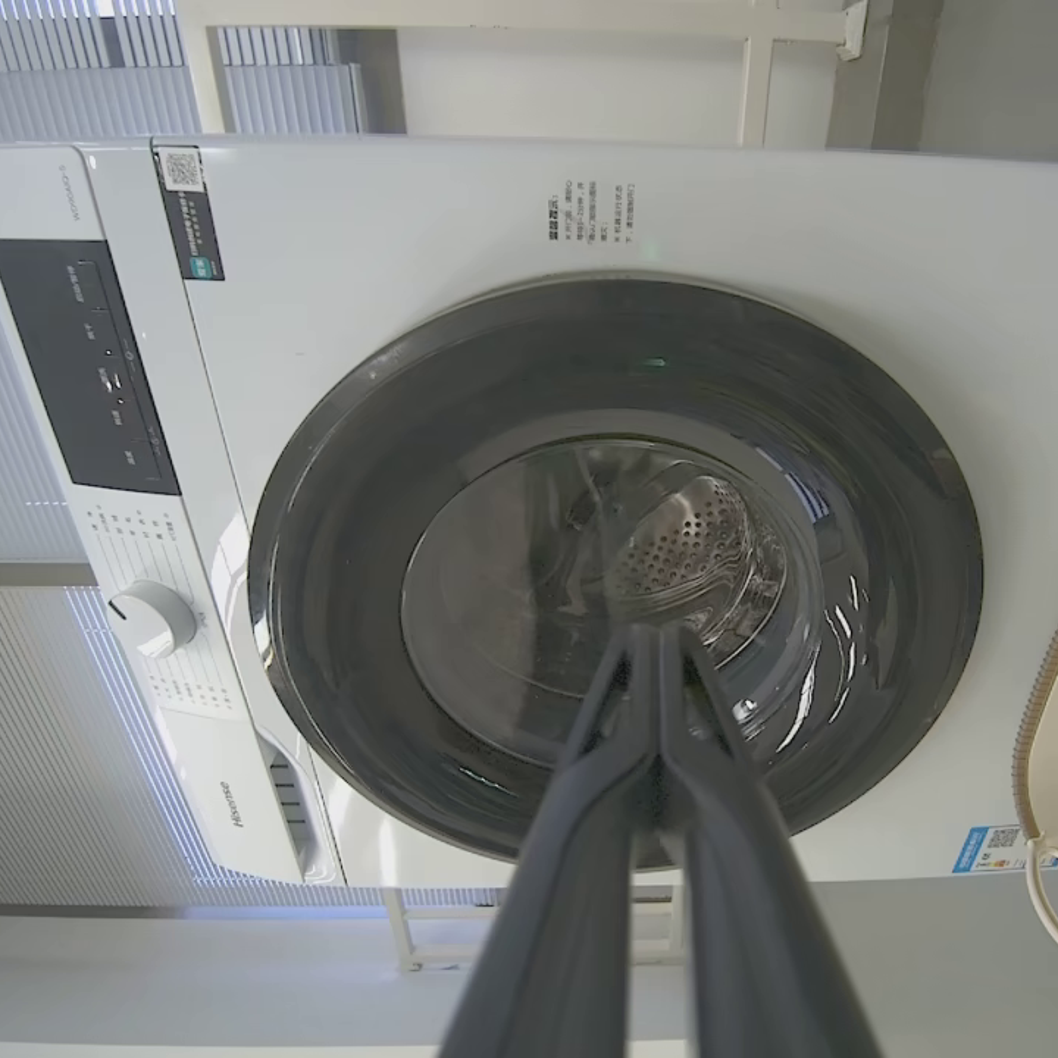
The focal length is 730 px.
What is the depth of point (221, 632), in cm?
49.3
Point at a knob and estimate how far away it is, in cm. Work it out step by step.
Pixel: (150, 617)
Edges: (131, 585), (174, 652)
Size in the image = sqrt((174 - 131)^2 + (652 - 585)^2) = 80 px
Actual size ≈ 5.3 cm
Distance from the camera = focal length * actual size / size in the image = 730 * 5.3 / 80 = 48.4 cm
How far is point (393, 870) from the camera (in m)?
0.614
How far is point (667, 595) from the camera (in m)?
0.561
